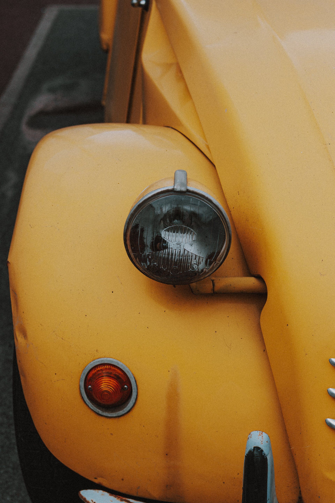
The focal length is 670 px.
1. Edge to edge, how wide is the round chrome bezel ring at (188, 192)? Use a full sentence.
Edge to edge, the round chrome bezel ring at (188, 192) spans 0.163 m.
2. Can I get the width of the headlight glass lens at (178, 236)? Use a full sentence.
Edge to edge, the headlight glass lens at (178, 236) spans 0.164 m.
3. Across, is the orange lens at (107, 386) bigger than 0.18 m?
No
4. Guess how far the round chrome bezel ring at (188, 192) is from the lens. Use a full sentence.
Measured from the camera, the round chrome bezel ring at (188, 192) is 1.043 m away.
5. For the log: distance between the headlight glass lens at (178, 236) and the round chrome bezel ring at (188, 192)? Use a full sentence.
A string stretched from the headlight glass lens at (178, 236) to the round chrome bezel ring at (188, 192) would measure 0.069 m.
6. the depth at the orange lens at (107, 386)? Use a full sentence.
Looking through the camera, the orange lens at (107, 386) is about 1.083 m away.
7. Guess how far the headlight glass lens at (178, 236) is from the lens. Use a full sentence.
The camera's distance to the headlight glass lens at (178, 236) comes out to 1.047 m.
